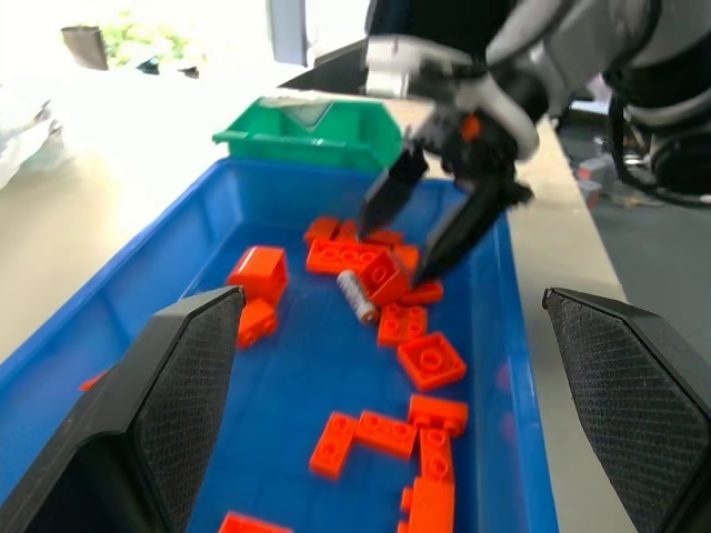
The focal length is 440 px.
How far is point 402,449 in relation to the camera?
0.702 feet

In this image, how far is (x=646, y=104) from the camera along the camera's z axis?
27.0cm

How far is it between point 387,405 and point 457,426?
40 millimetres

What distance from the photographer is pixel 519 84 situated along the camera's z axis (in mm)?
235

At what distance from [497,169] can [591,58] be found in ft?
0.256

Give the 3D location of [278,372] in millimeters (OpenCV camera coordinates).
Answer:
(-45, 61, 259)

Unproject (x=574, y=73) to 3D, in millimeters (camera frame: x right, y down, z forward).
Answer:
(122, -109, 237)

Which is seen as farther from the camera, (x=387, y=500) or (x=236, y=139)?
(x=236, y=139)

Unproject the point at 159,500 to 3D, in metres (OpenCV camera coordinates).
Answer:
(-0.028, 0.033, 0.061)

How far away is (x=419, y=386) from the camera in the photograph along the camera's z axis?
0.800 feet

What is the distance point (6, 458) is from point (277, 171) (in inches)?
9.93

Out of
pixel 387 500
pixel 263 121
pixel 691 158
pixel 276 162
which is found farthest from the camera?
pixel 263 121

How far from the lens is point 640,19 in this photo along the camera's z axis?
22.2 cm

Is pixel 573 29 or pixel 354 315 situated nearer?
pixel 573 29

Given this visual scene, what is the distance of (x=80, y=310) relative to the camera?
0.716 ft

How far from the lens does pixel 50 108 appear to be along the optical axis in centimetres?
47.7

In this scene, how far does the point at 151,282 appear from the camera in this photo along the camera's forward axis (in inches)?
10.73

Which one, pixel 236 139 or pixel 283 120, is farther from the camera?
pixel 283 120

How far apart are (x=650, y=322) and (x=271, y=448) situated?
0.636 ft

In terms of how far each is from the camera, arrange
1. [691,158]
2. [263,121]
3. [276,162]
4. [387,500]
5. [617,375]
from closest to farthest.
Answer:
[617,375] → [387,500] → [691,158] → [276,162] → [263,121]

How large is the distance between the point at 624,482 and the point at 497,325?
16.8cm

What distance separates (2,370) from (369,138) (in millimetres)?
391

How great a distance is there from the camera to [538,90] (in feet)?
0.782
